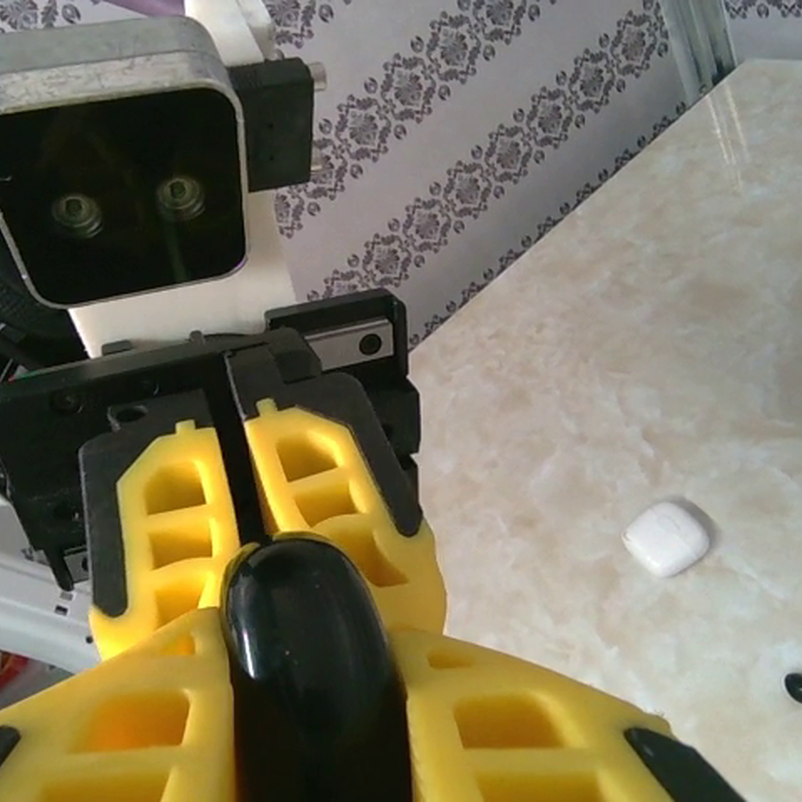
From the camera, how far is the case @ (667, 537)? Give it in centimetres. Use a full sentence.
The depth of the case @ (667, 537) is 42.3 cm.

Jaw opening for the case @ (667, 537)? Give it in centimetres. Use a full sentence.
The case @ (667, 537) is approximately 5.1 cm in width.

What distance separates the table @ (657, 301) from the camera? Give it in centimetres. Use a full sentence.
In this image, the depth of the table @ (657, 301) is roughly 57.2 cm.

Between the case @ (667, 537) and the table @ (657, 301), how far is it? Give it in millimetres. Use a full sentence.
Between the table @ (657, 301) and the case @ (667, 537), the distance is 241 mm.

